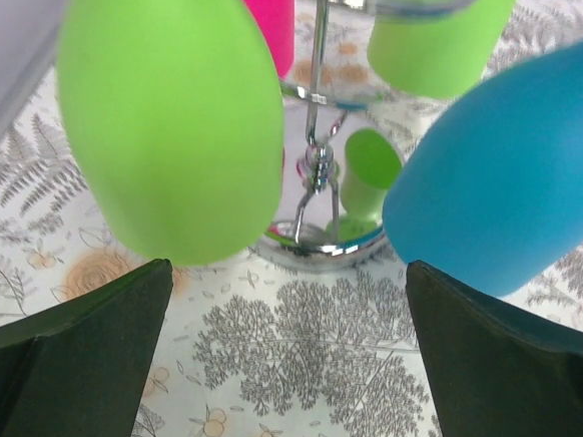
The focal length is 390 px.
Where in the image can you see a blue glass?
(510, 174)

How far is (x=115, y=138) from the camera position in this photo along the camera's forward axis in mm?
111

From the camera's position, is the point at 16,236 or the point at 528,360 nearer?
the point at 528,360

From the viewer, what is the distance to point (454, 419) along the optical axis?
107 millimetres

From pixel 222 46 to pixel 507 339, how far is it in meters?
0.10

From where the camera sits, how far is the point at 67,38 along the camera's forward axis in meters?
0.10

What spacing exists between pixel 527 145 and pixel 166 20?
0.11 meters

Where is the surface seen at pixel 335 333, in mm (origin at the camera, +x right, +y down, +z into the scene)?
(28, 74, 250)

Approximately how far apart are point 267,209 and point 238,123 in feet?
0.17

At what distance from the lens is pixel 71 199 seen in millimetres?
292

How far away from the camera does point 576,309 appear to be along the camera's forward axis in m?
0.27

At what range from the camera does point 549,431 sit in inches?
2.68

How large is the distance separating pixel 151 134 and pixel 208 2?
1.49 inches

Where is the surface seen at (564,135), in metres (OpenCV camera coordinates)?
(0.084, -0.026, 0.118)

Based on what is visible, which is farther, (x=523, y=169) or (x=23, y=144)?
(x=23, y=144)

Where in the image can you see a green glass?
(169,115)

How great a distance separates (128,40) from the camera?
0.314 feet

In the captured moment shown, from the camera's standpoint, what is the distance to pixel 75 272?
0.863 feet

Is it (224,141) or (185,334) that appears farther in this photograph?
(185,334)
